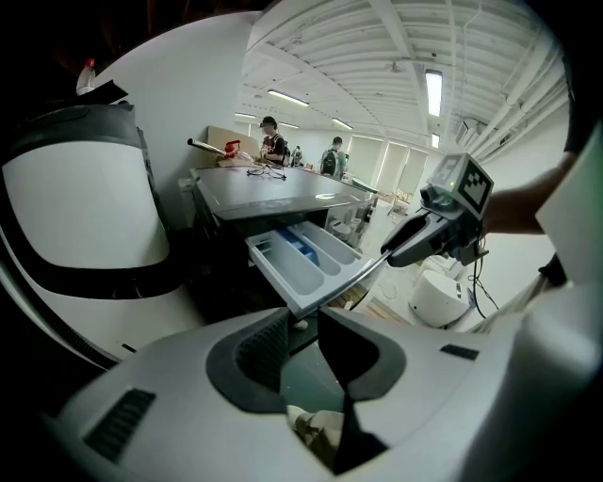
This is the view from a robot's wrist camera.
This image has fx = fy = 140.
[request] So how far away from us is point 394,276 in this picture? Use a full sentence.
[reply] In camera coordinates, point 394,276 has a depth of 1968 mm.
[request] Distance from point 218,168 to point 429,220? Use a full sentence.
[reply] In the real scene, point 429,220 and point 218,168 are separated by 714 mm, point to point.
[request] what depth is point 367,299 at
Use a full sentence.
[reply] The depth of point 367,299 is 1521 mm.
[request] Tell me how far into the scene point 220,134 sits, measured from the camera. Use a full sentence.
[reply] From where the picture was taken, point 220,134 is about 1071 mm away.
